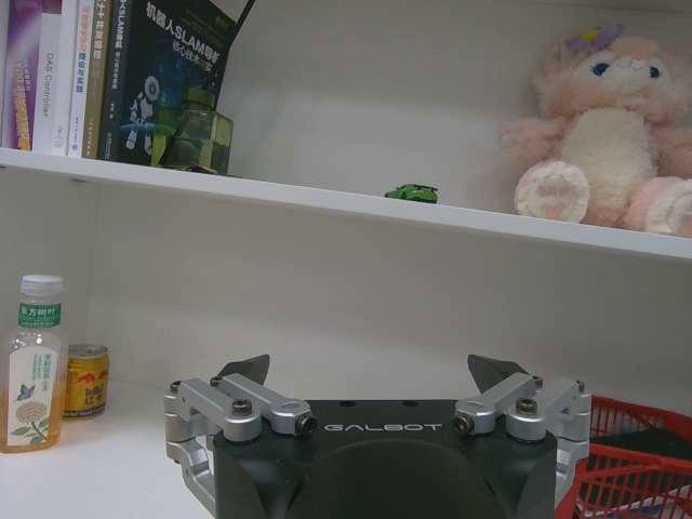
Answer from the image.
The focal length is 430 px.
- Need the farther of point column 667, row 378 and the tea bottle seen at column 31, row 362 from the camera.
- point column 667, row 378
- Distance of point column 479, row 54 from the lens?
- 61.1 cm
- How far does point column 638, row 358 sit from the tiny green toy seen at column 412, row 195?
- 44.6 cm
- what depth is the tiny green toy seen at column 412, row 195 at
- 45.3 cm
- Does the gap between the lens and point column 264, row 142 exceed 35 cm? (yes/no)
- yes
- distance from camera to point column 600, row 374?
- 62.3 cm
